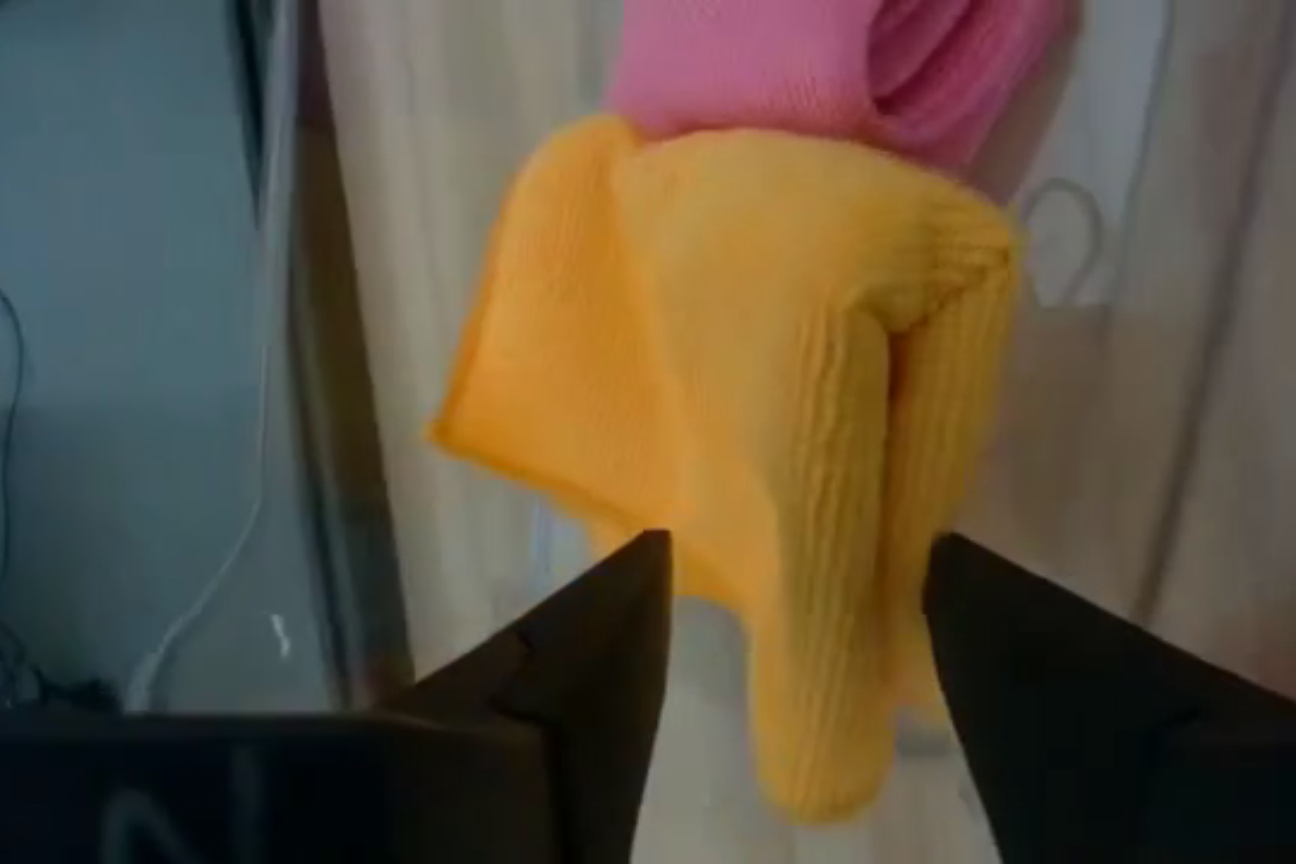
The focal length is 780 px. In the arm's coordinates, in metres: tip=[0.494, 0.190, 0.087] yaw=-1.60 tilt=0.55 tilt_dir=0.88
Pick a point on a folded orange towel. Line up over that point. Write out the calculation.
Folded orange towel: at (764, 337)
Where the gripper would land: (832, 567)
Gap right in the image ≈ -0.009 m
Gap up in the image ≈ 0.034 m
Image right, in the arm's axes = (cos(yaw), sin(yaw)) = (cos(-1.60), sin(-1.60)) = (-0.029, -1.000)
Image up, in the arm's axes = (-sin(yaw), cos(yaw)) = (1.000, -0.029)
Move = gap right × image right + gap up × image up = -0.009 × (-0.029, -1.000) + 0.034 × (1.000, -0.029) = (0.034, 0.008) m
New position = tip + move = (0.494, 0.190) + (0.034, 0.008) = (0.528, 0.198) m
Length of the move = √(0.034² + 0.008²) = 0.035 m
Lined up before the move (within 0.02 m)? 0.035 ≥ 0.02, so no
